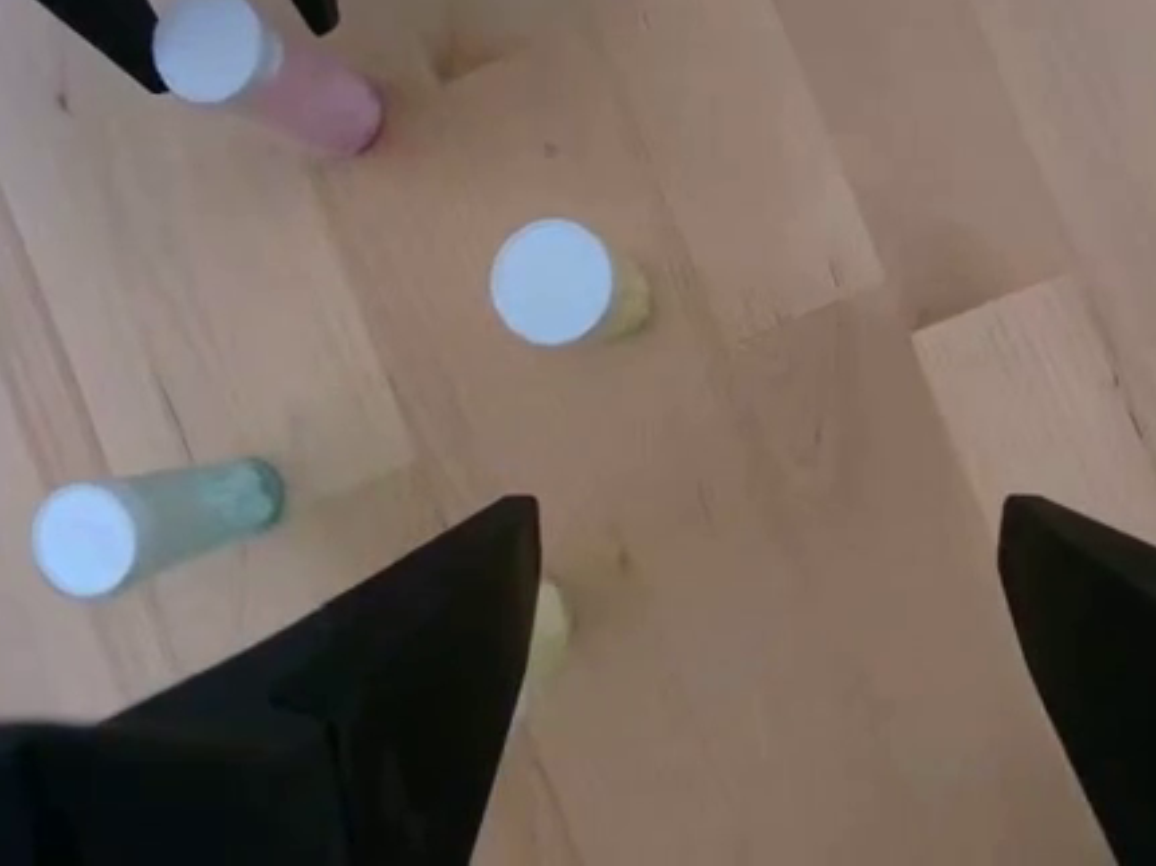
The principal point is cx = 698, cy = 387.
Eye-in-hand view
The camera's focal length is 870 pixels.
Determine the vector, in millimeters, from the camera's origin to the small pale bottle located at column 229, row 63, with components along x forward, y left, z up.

(191, 103, 70)

